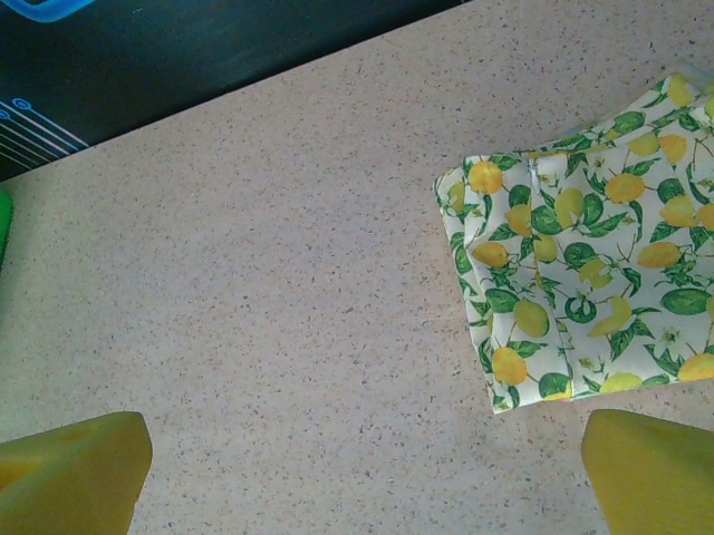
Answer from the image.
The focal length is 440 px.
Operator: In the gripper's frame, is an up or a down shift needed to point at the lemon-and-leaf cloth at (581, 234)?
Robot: down
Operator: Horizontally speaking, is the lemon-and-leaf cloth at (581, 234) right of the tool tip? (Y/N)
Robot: Y
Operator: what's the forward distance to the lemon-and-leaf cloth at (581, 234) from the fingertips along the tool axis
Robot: 0.208 m
